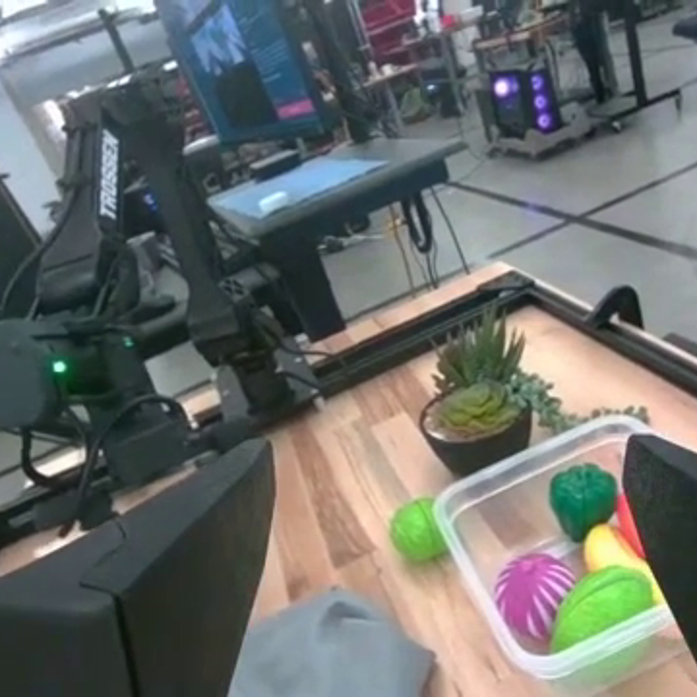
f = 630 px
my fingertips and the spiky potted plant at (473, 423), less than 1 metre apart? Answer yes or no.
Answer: Yes
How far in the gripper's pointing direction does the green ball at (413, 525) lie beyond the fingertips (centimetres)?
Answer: 32.0 centimetres
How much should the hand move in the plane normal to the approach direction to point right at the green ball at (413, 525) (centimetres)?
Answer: Right 0.6 centimetres and down 24.6 centimetres
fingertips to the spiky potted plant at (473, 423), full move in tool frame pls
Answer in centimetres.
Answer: Right 5.7 centimetres, down 18.6 centimetres and forward 37.9 centimetres
